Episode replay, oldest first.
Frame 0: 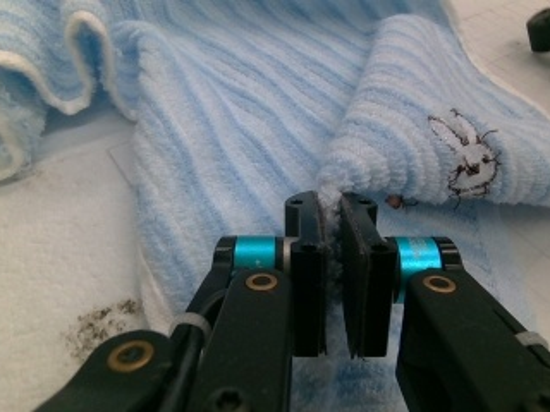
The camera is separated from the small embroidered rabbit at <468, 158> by 13.5 cm.
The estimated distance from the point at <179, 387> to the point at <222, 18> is 22.7 cm.
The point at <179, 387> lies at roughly 5.5 cm from the camera.
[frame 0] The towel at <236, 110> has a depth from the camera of 18.3 cm.
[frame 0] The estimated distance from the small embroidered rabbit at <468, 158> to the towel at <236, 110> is 10.6 cm.
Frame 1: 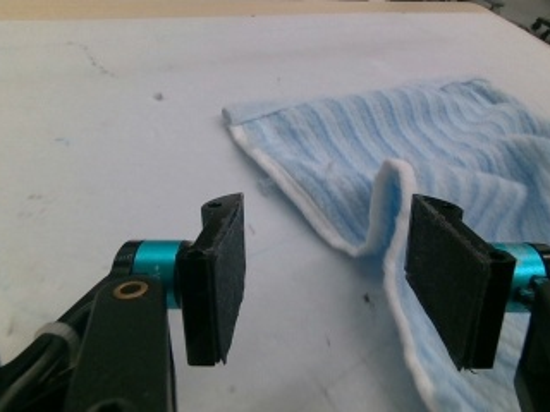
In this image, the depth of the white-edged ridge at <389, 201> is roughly 16.9 cm.
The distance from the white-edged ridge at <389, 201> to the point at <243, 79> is 13.3 cm.
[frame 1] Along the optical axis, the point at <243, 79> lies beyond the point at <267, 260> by 8.8 cm.
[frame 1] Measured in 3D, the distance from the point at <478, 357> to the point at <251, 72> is 22.6 cm.
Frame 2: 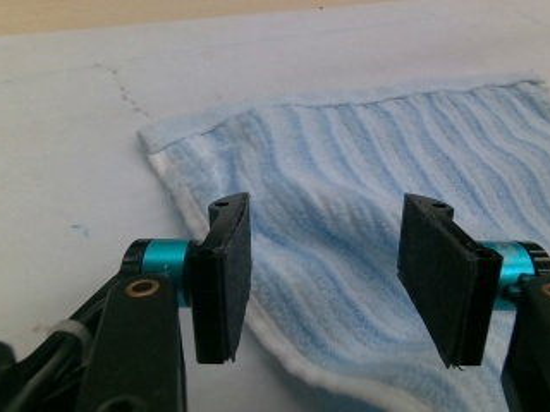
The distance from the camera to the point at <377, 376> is 10.3 cm.
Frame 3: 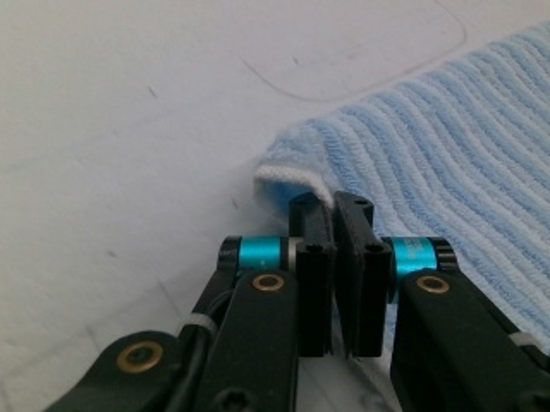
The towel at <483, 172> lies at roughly 14.9 cm from the camera.
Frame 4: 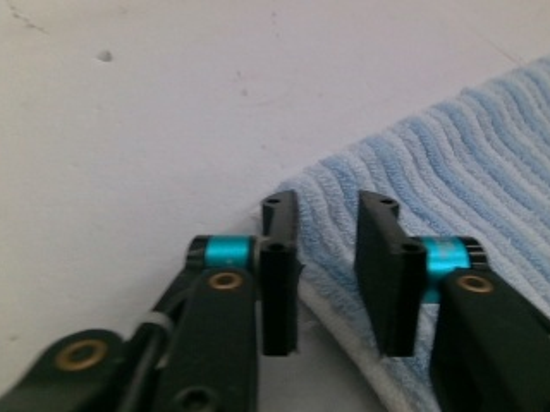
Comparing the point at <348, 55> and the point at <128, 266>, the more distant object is the point at <348, 55>.
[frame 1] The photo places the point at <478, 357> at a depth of 7.2 cm.
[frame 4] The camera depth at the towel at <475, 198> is 11.9 cm.
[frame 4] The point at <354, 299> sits 9.2 cm from the camera.
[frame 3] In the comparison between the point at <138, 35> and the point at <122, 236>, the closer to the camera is the point at <122, 236>.
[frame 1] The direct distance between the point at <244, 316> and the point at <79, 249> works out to 6.7 cm.
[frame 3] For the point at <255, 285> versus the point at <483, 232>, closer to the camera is the point at <255, 285>.
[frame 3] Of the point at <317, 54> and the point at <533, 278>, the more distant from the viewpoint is the point at <317, 54>.
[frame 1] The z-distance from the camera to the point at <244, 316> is 13.9 cm.
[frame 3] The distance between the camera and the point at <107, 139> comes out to 12.8 cm.
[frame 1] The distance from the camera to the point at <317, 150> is 21.2 cm.
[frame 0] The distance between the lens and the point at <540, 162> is 13.7 cm.
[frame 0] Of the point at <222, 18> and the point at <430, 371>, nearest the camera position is the point at <430, 371>.
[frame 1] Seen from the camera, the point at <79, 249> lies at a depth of 14.2 cm.
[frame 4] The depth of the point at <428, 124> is 12.9 cm.
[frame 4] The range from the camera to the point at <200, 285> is 6.7 cm.
